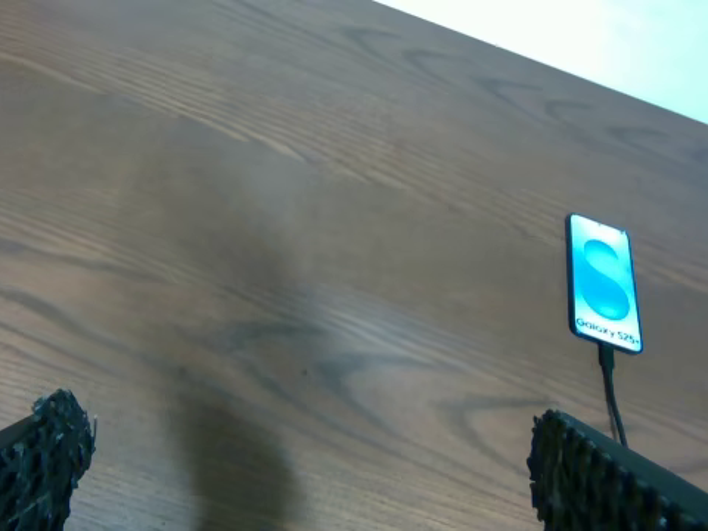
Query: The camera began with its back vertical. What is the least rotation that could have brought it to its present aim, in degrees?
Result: 55
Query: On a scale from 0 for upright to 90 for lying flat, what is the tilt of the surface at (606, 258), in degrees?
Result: 89
